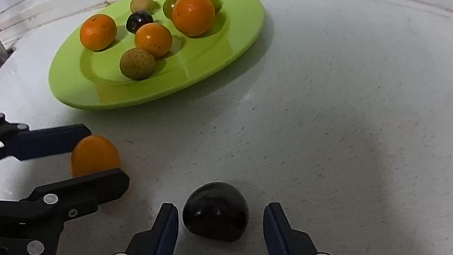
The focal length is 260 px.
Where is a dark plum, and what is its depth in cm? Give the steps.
Location: (215, 212)
Endpoints: (185, 203), (247, 217)
Size in the image = sqrt((247 - 185)^2 + (217 - 203)^2) = 64 px
Physical size: about 2.9 cm
Distance = focal length * physical size / size in the image = 260 * 2.9 / 64 = 11.8 cm
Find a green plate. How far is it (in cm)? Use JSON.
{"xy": [84, 79], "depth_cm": 20.6}
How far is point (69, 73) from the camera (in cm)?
21.2
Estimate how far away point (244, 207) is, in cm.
11.4
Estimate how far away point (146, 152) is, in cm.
16.3
